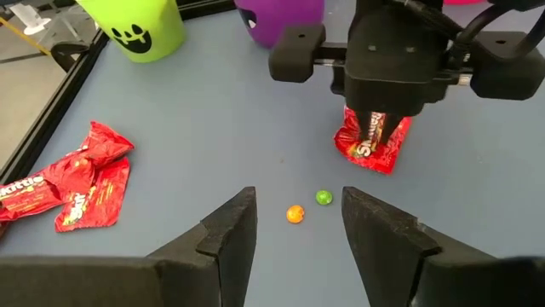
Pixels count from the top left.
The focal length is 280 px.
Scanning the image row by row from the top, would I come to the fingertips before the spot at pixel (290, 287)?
Yes.
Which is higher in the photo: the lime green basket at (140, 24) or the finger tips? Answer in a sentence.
The lime green basket at (140, 24) is higher in the photo.
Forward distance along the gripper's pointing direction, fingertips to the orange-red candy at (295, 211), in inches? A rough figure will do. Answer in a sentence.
Depth-wise, along the approach, the orange-red candy at (295, 211) lies in front of the fingers by 5 in.
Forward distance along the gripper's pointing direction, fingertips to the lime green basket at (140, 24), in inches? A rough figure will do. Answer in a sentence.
Depth-wise, along the approach, the lime green basket at (140, 24) lies in front of the fingers by 14 in.
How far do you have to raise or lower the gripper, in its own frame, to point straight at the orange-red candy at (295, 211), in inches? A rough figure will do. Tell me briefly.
You'd move 3 in down.
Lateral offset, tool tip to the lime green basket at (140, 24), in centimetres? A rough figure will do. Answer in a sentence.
Seen from the wrist camera, the lime green basket at (140, 24) is offset from the fingertips by 21 cm to the left.
